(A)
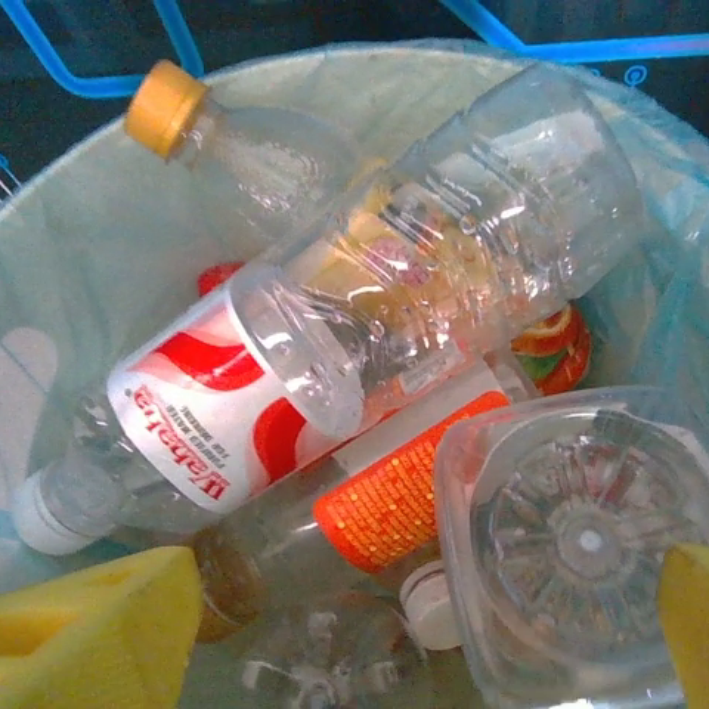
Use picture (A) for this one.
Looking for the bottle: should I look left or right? right
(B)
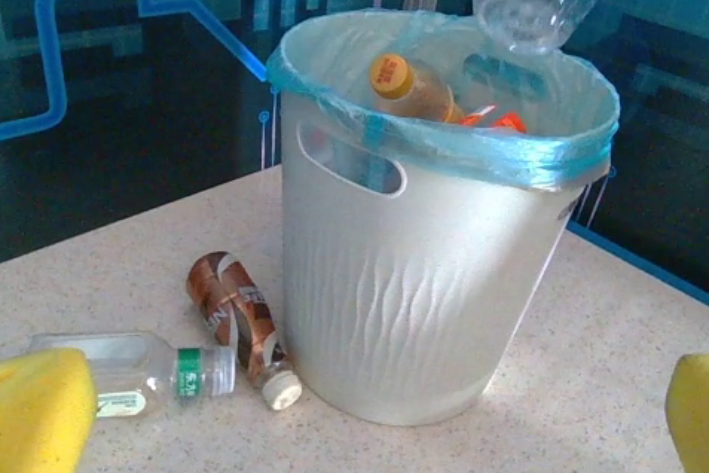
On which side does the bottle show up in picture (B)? left
